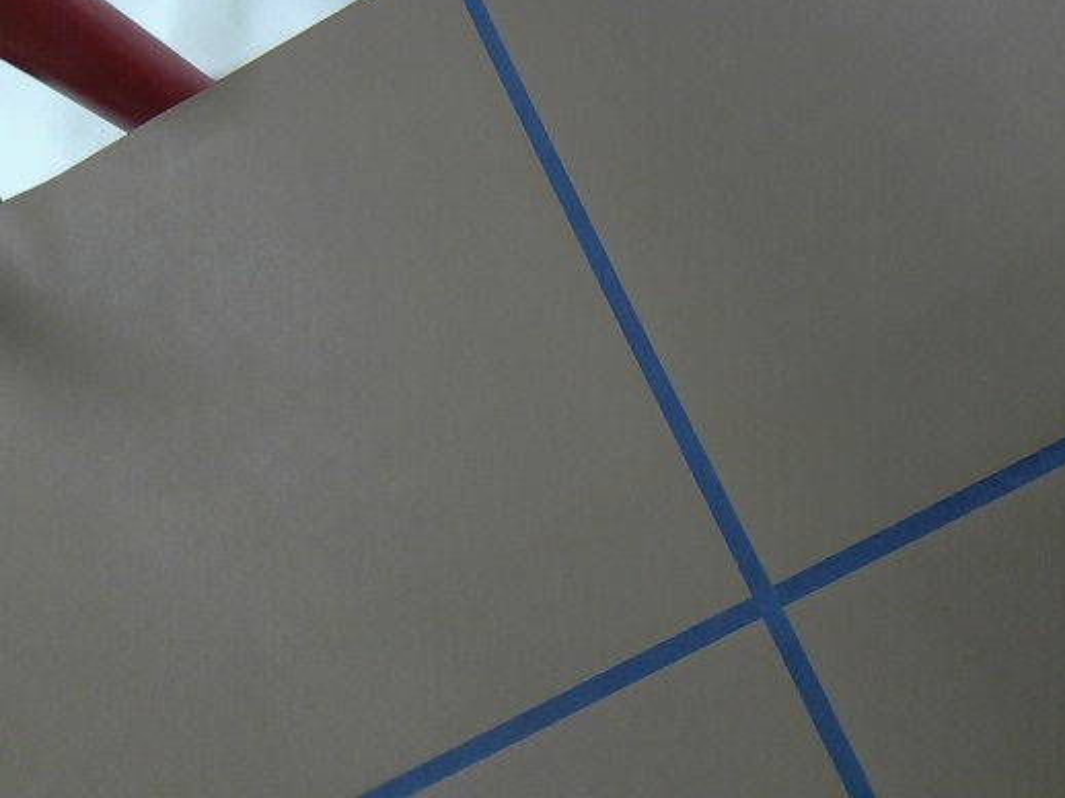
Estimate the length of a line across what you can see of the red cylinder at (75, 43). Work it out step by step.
Real span ≈ 5.8 cm
Opposite edges: (47, 82), (106, 3)
Apparent span = sqrt((106 - 47)^2 + (82 - 3)^2) = 99 px
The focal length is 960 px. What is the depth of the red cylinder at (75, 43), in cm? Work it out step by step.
Distance = focal length * real span / apparent span = 960 * 5.8 / 99 = 56.2 cm
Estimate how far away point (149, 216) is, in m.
0.541
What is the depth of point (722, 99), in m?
0.487
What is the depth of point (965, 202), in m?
0.449
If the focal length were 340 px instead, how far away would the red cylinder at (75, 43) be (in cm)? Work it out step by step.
Distance = focal length * real span / apparent span = 340 * 5.8 / 99 = 19.9 cm
